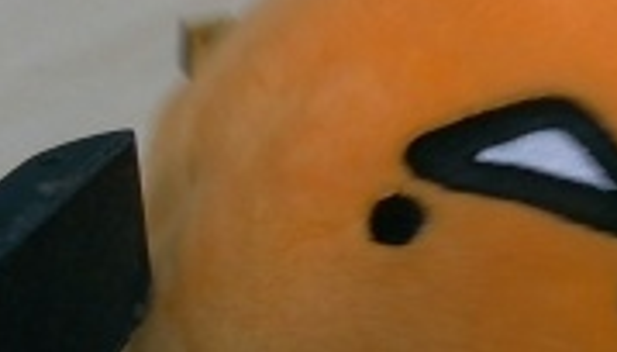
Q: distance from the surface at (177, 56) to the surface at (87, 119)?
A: around 1.3 in
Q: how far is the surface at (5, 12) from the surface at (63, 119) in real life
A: around 2.3 in
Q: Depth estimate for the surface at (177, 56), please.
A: around 9.6 in
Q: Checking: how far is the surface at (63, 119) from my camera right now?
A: around 9.3 in
